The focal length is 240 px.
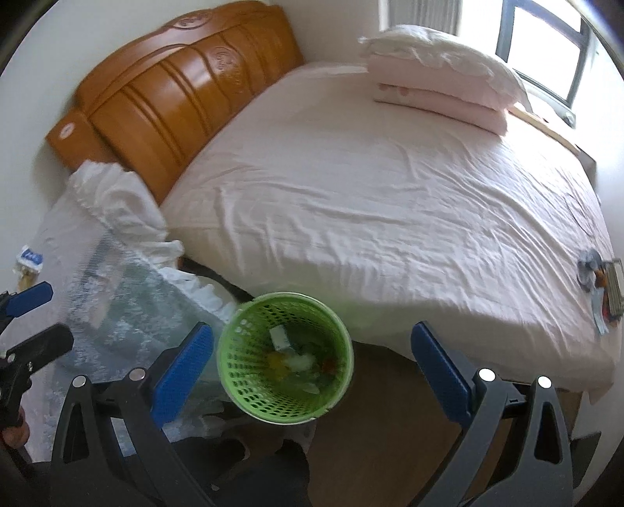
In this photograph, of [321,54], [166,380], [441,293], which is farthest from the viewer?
[321,54]

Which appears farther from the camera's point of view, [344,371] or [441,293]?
[441,293]

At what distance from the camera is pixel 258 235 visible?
23.31 inches

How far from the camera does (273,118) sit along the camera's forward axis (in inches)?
34.13

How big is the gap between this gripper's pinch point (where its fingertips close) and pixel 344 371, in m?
0.339

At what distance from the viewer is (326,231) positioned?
0.573 meters

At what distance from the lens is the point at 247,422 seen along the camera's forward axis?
30.96 inches

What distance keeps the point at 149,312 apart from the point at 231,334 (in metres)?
0.175

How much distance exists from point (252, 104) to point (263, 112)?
125 mm

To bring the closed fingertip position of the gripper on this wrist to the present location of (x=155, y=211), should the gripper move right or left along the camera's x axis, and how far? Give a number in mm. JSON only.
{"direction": "left", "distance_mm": 246}

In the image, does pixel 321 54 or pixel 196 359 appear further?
pixel 321 54

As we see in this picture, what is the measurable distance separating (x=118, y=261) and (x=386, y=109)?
102.6cm

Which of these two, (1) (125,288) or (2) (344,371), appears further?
(2) (344,371)

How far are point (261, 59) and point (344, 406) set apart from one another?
5.370 ft

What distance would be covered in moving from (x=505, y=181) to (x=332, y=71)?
107.5 cm

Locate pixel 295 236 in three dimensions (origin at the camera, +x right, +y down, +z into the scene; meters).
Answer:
(-0.038, -0.051, 0.576)

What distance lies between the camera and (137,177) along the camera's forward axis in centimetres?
29.0

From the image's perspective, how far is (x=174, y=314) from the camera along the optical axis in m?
0.413

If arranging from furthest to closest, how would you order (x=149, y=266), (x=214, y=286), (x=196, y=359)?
(x=214, y=286)
(x=149, y=266)
(x=196, y=359)

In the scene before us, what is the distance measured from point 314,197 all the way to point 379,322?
357 millimetres

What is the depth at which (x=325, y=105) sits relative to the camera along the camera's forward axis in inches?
34.58

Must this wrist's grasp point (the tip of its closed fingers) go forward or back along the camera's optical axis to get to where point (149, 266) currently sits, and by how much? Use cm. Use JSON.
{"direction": "forward", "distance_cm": 21.5}

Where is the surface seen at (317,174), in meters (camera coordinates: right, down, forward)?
(0.018, -0.240, 0.673)

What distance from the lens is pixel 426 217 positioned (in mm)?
561

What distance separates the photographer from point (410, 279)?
48.0 cm

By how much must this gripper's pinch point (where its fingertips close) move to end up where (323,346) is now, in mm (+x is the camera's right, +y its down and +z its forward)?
(32, 208, 505)

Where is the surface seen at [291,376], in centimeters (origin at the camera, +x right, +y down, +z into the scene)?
(-5.4, 33.3, 61.7)
